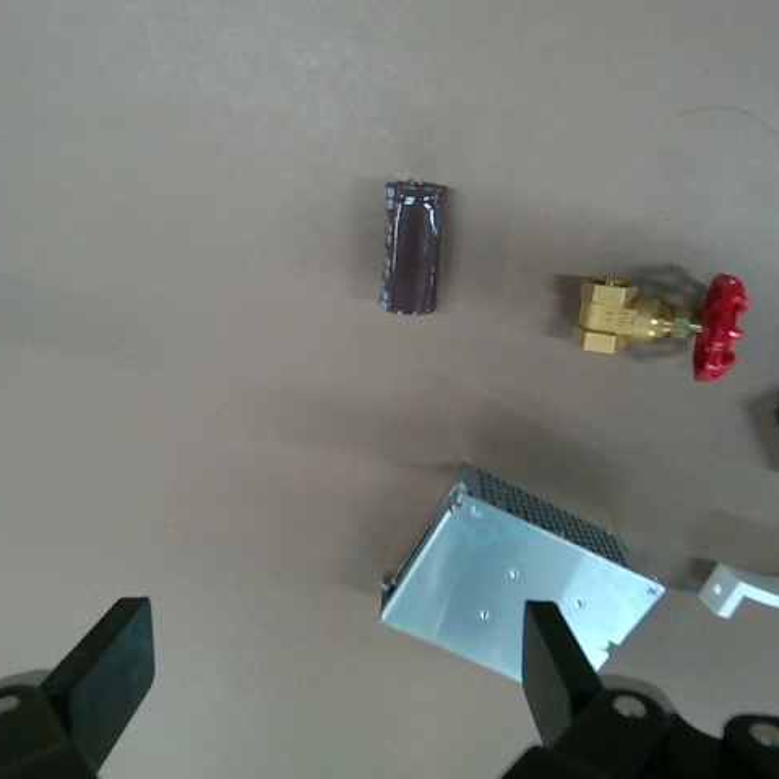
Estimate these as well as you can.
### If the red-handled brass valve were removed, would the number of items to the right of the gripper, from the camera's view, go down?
yes

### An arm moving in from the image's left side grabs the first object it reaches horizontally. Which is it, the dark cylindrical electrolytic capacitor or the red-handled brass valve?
the dark cylindrical electrolytic capacitor

